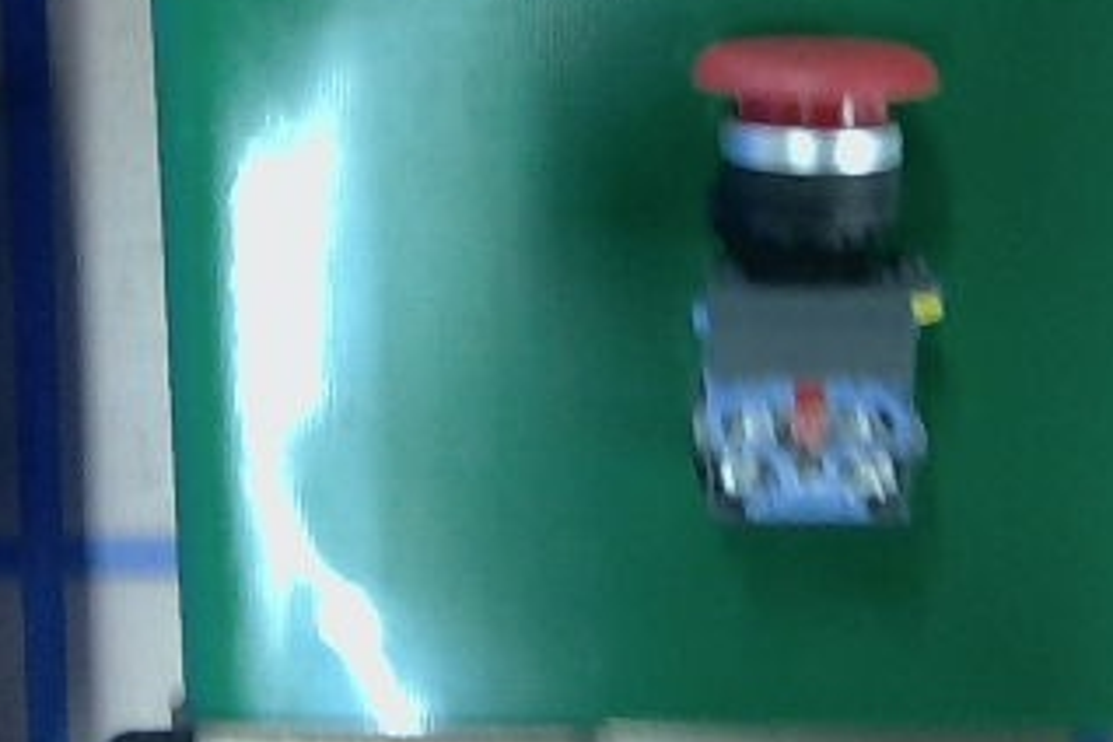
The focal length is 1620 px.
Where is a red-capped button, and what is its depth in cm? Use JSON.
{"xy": [789, 82], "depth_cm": 27.4}
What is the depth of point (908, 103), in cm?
28.2
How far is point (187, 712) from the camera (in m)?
0.303
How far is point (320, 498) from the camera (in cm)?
29.5
